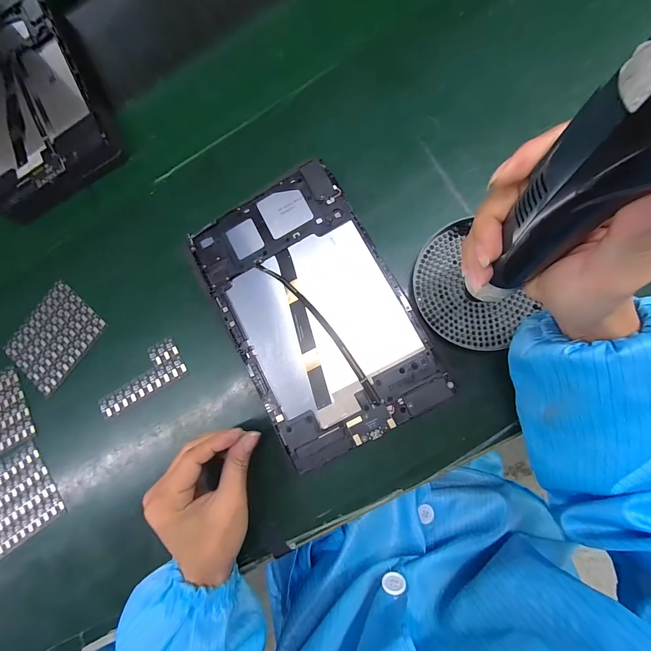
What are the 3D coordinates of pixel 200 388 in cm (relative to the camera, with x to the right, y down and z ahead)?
(-14.7, 7.4, 38.1)

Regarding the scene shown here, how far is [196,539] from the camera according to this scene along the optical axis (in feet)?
0.779

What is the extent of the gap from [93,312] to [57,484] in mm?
179

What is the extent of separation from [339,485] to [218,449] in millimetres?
114

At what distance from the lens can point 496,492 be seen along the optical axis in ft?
1.170

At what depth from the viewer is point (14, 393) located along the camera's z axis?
34.7 cm

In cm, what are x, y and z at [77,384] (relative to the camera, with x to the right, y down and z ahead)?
(-25.6, 6.1, 33.5)

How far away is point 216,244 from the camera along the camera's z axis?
0.304 meters

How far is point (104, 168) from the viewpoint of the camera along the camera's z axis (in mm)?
358

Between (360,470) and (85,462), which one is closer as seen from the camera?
(360,470)

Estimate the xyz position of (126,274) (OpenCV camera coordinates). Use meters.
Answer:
(-0.209, -0.054, 0.340)

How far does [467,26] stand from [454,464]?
16.09 inches

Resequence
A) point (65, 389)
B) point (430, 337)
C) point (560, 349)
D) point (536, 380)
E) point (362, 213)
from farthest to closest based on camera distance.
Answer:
point (65, 389) → point (362, 213) → point (430, 337) → point (536, 380) → point (560, 349)

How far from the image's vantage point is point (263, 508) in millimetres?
304

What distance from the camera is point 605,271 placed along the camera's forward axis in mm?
140

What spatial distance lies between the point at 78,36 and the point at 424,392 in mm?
616

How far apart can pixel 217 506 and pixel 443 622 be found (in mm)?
214

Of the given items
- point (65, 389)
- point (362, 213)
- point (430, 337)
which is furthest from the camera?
point (65, 389)

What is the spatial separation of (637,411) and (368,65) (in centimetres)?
36.1

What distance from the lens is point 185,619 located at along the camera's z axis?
234mm

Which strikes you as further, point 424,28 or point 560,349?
point 424,28

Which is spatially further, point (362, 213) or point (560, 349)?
point (362, 213)

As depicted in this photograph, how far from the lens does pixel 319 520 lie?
290mm
